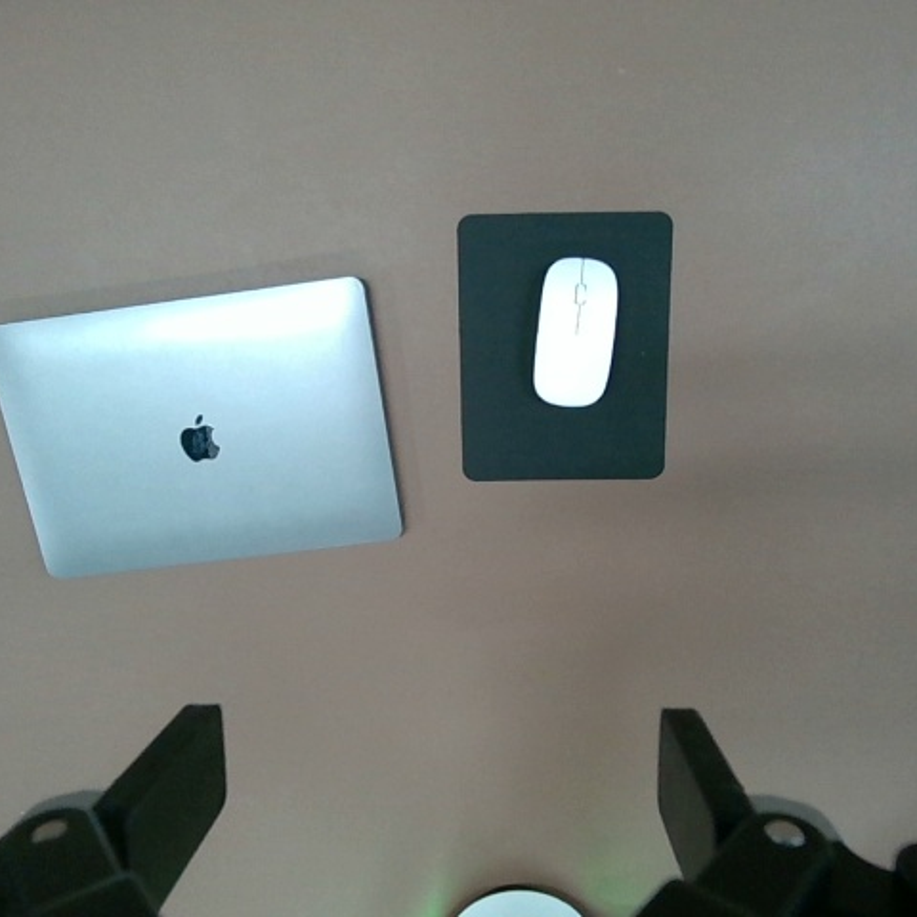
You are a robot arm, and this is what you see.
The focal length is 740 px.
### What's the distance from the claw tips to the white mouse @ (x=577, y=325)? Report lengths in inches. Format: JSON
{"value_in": 17.1}

